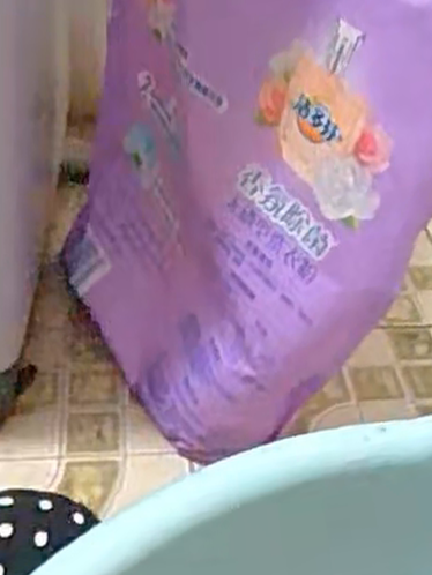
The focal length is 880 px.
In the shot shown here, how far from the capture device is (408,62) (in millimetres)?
509

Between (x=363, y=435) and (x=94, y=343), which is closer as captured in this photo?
(x=363, y=435)

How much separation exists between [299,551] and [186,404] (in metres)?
0.221

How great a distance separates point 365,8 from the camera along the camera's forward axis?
1.713 feet

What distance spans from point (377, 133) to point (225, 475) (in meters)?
0.220

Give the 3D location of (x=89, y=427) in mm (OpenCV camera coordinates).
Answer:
(-101, 112, 729)

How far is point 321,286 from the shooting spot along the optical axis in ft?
1.878

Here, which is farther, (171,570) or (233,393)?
(233,393)

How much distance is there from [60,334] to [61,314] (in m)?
0.022

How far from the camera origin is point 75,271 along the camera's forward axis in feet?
2.599

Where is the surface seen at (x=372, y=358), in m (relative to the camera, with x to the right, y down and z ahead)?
(0.146, 0.066, 0.820)

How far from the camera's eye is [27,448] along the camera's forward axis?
70.7cm

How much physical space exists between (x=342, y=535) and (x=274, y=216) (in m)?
0.210

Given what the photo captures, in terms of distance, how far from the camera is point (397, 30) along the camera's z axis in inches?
19.96

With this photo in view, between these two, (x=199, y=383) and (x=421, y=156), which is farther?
(x=199, y=383)

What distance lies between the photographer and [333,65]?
53.1cm

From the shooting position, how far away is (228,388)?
65.2cm

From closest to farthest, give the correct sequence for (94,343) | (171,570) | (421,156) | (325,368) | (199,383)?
1. (171,570)
2. (421,156)
3. (325,368)
4. (199,383)
5. (94,343)

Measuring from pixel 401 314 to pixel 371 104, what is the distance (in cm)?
38.1

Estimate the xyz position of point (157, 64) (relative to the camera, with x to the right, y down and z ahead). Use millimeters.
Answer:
(-48, -184, 717)

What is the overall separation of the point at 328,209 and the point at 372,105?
7.3 centimetres

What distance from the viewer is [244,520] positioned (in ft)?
1.533

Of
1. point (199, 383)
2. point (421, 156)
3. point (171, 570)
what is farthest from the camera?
point (199, 383)
